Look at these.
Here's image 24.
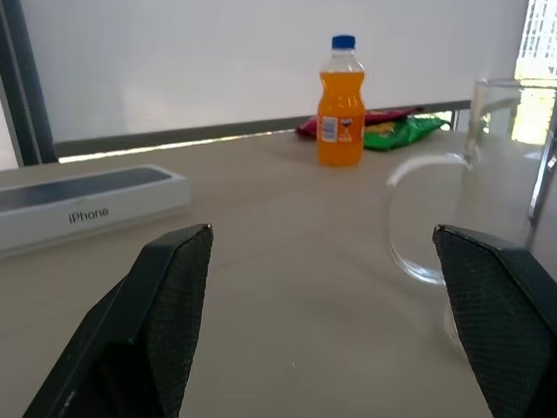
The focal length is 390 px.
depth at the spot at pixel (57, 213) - 30.0 cm
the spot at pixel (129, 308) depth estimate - 6.3 cm
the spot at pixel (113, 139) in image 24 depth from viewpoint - 71.5 cm
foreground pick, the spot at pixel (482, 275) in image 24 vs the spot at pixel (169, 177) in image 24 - the spot at pixel (482, 275) in image 24
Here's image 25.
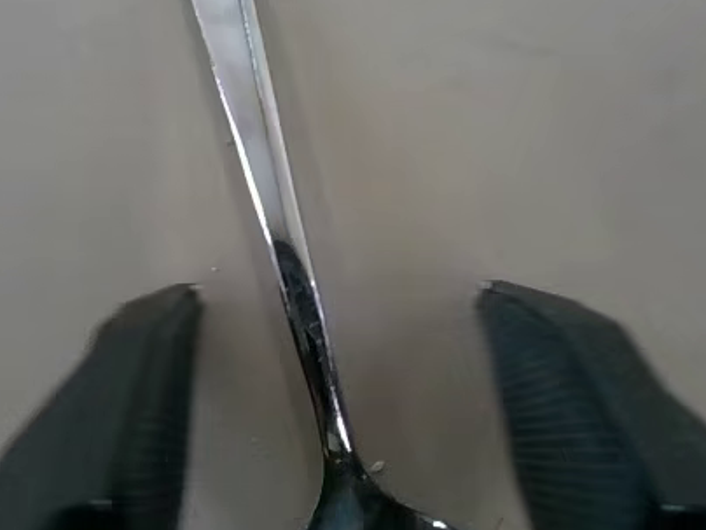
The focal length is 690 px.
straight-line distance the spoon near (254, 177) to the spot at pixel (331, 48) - 2.8 cm
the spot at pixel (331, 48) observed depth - 12.0 cm
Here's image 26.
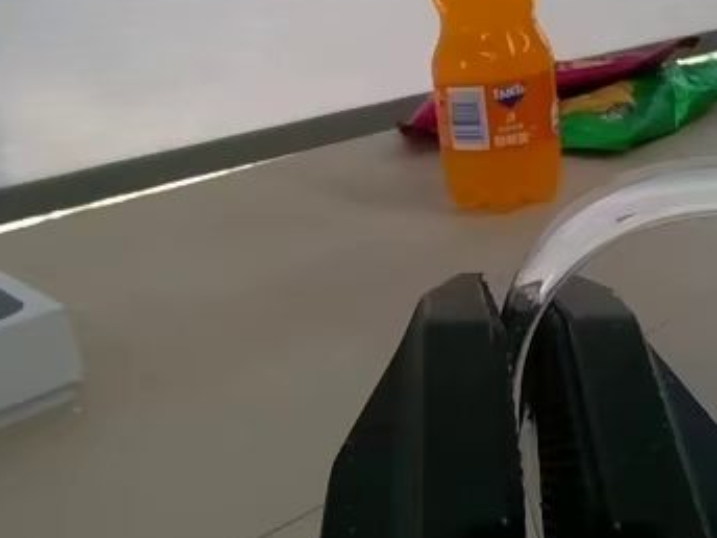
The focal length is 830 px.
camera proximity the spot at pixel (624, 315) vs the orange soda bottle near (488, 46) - the spot at pixel (624, 315)
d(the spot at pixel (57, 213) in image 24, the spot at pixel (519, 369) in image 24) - 31.7 cm
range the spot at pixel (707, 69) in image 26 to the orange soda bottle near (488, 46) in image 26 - 26.6 cm
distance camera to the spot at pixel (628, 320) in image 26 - 7.7 cm
